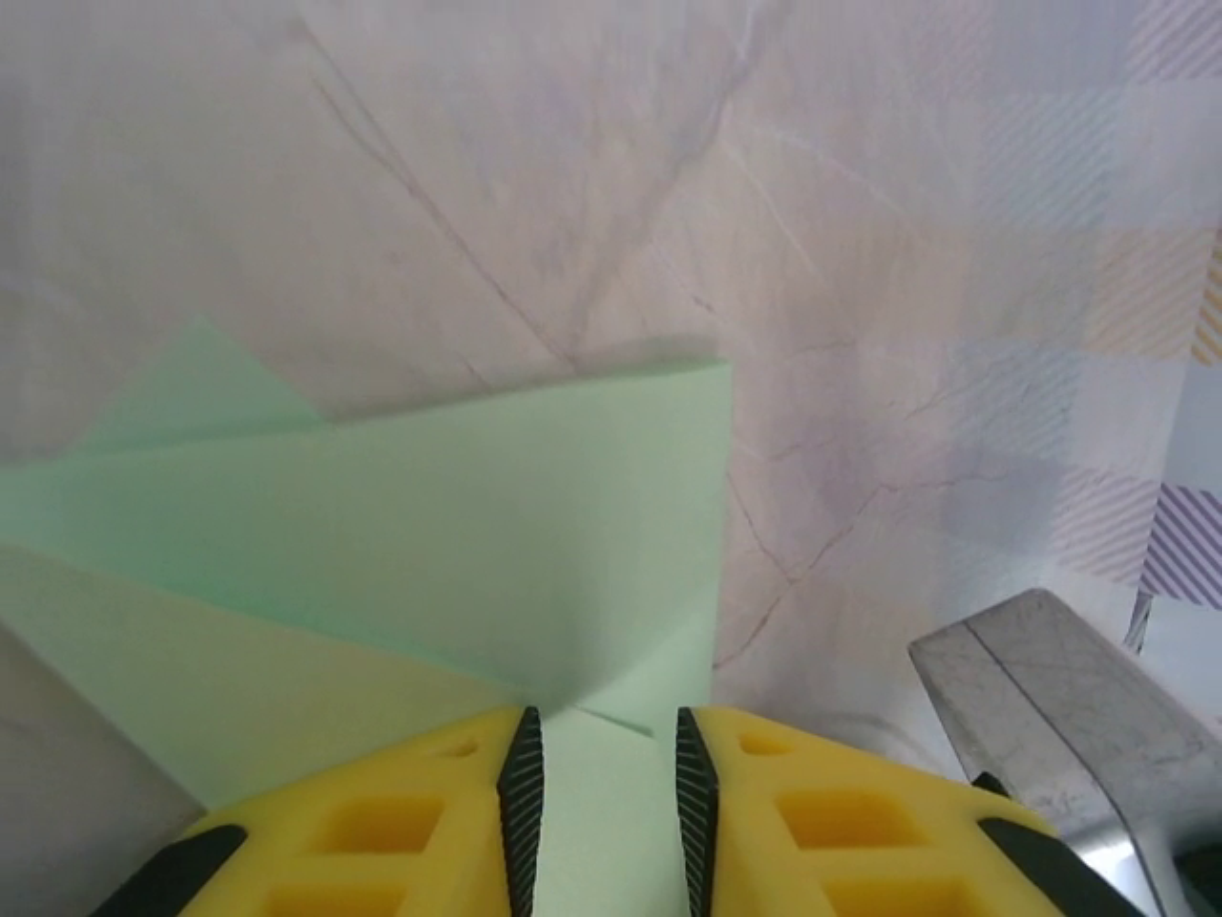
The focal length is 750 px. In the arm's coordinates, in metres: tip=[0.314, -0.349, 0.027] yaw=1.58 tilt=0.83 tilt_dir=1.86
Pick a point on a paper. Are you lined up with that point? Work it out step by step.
Paper: pixel (478, 556)
Where the gripper would land if lowered straight down: (552, 713)
Offset right in the picture ≈ -0.011 m
Offset up in the picture ≈ 0.026 m
Picture right, in the arm's axes = (cos(yaw), sin(yaw)) = (cos(1.58), sin(1.58)) = (-0.009, 1.000)
Picture up, in the arm's axes = (-sin(yaw), cos(yaw)) = (-1.000, -0.009)
Move = offset right × picture right + offset up × picture up = -0.011 × (-0.009, 1.000) + 0.026 × (-1.000, -0.009) = (-0.026, -0.011) m
New position = tip + move = (0.314, -0.349) + (-0.026, -0.011) = (0.288, -0.360) m
Distance to move = √((-0.026)² + (-0.011)²) = 0.028 m
Lined up (within 0.02 m)? 0.028 ≥ 0.02, so no
